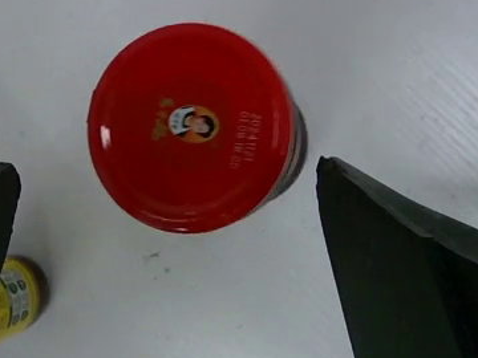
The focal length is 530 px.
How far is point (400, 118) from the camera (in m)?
0.27
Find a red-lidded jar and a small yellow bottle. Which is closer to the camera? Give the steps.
Red-lidded jar: at (198, 126), depth ~ 15.8 cm
Small yellow bottle: at (20, 297), depth ~ 28.3 cm
Compare the depths: 15.8 < 28.3
Closer to the camera: red-lidded jar
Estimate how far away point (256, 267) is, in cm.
28.0
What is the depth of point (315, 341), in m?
0.27
